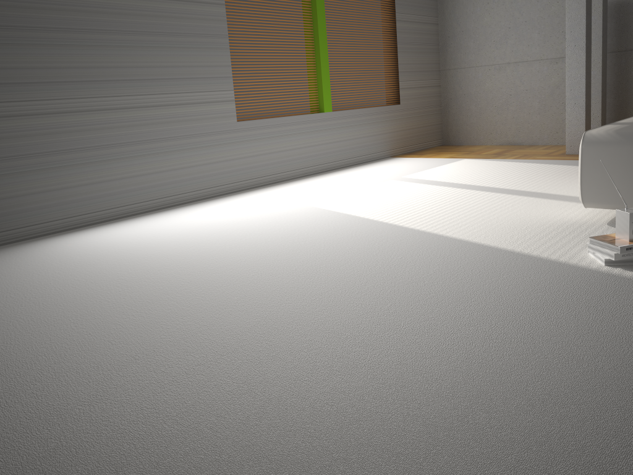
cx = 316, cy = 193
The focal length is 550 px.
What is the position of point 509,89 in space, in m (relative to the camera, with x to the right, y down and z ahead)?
(2.58, -1.40, 7.31)

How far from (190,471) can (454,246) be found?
1947mm

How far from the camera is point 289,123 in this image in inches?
225

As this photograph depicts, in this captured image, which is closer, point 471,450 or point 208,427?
point 471,450

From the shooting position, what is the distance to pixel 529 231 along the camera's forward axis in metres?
3.06

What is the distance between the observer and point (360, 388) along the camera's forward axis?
5.09ft

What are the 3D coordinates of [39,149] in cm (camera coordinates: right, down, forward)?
(-197, -32, 388)

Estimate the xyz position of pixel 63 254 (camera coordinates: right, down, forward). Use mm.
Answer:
(-1554, 374, 3363)

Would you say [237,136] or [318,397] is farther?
[237,136]

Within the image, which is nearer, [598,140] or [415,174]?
[598,140]

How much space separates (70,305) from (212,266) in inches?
27.7

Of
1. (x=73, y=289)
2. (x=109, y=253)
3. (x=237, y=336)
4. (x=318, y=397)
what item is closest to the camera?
(x=318, y=397)

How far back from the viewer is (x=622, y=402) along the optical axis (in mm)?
1388

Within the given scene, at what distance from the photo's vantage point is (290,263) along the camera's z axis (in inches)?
111

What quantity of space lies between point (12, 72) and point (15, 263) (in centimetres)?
136

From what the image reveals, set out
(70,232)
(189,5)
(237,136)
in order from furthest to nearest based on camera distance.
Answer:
(237,136) → (189,5) → (70,232)

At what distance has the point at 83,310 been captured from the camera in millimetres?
2364

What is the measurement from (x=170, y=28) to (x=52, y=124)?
1.31 metres

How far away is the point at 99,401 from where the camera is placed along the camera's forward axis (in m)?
1.59

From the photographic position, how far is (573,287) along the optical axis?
86.0 inches

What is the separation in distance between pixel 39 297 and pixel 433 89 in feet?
20.8

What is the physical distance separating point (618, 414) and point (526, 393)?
215 millimetres

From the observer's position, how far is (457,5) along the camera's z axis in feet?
24.9
